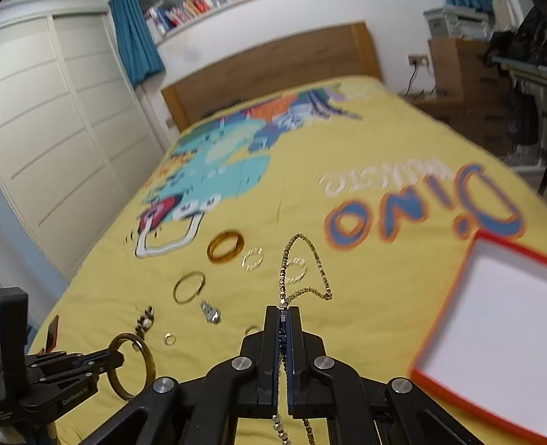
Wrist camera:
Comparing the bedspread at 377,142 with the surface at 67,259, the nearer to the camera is the bedspread at 377,142.
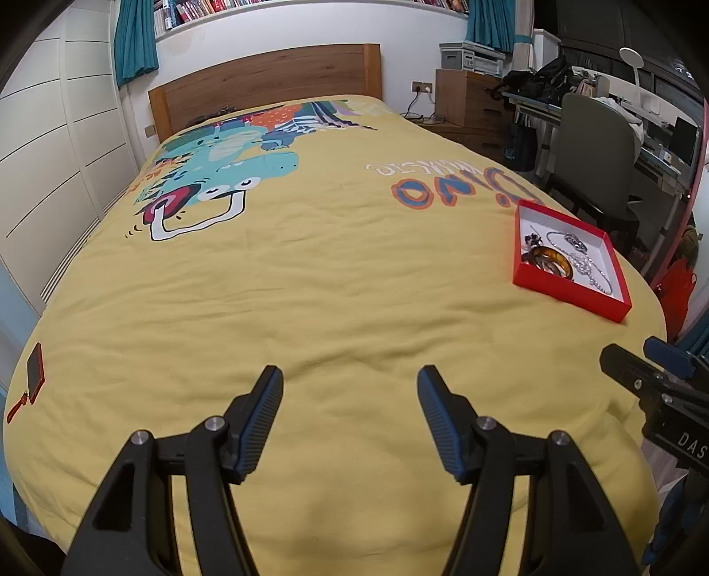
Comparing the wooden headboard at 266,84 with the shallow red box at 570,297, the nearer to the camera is the shallow red box.
